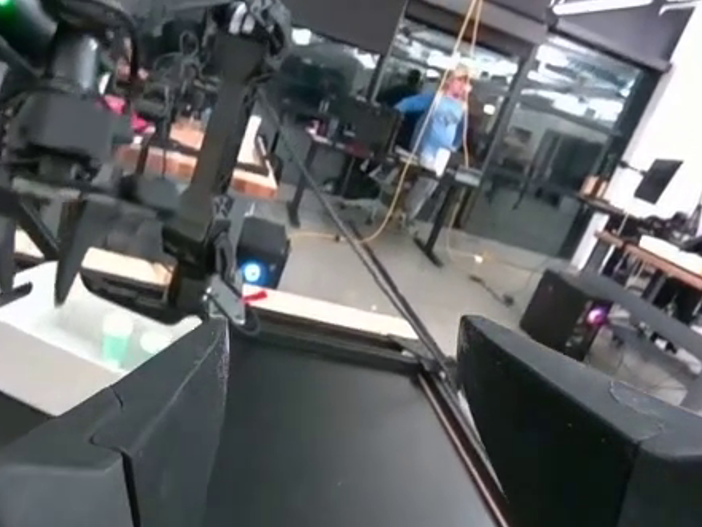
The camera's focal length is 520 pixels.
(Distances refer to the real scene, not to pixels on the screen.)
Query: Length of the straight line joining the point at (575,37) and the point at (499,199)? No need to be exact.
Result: 5 feet.
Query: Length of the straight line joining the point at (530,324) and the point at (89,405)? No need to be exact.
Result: 14 feet.
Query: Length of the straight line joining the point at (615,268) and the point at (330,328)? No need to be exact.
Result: 11 feet.
